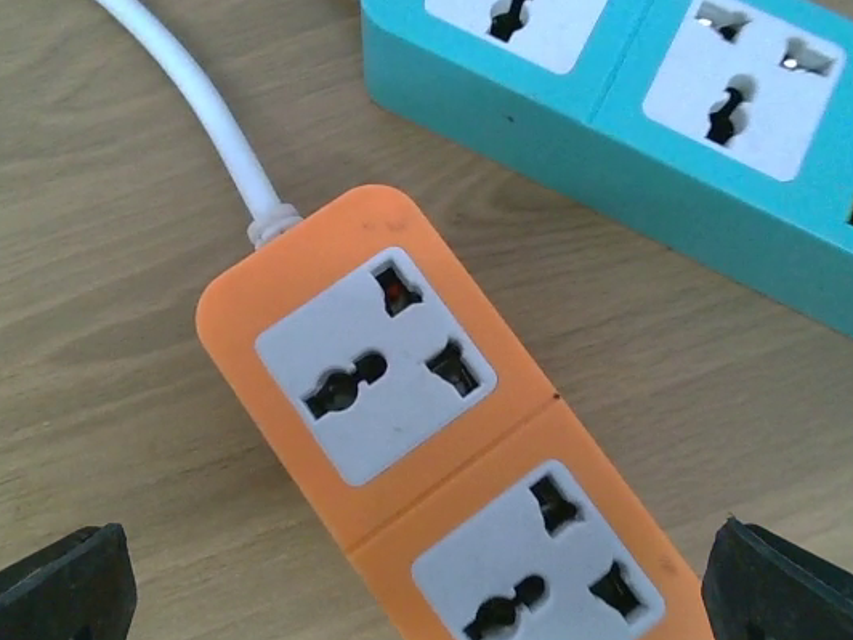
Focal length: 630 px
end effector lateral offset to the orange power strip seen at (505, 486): right 1.5 centimetres
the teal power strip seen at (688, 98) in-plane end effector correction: right 5.4 centimetres, up 6.1 centimetres
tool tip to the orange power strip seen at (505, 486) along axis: 1.7 centimetres
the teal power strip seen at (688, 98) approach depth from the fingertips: 6.3 centimetres
